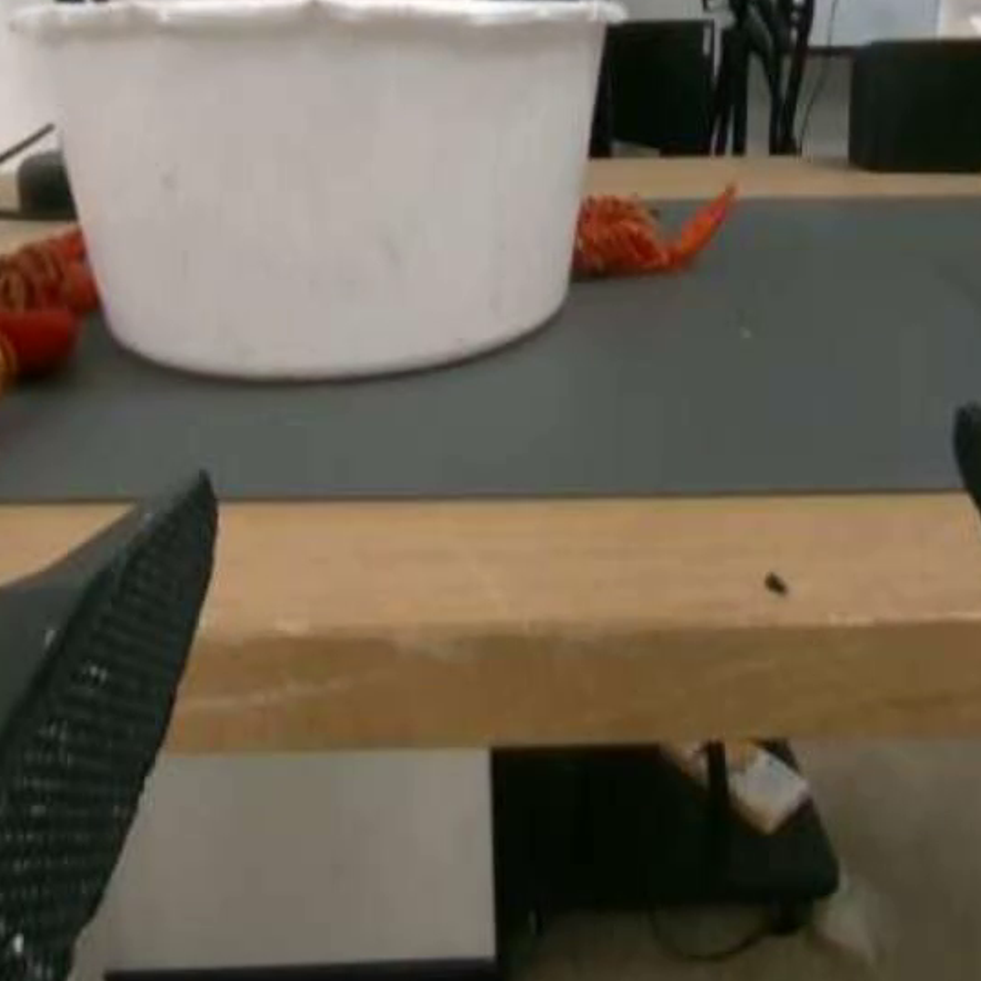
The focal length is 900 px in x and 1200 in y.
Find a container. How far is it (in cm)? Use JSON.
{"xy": [326, 187], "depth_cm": 26.8}
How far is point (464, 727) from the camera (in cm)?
18.1
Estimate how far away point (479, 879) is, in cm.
105.4
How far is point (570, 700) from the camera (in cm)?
18.0
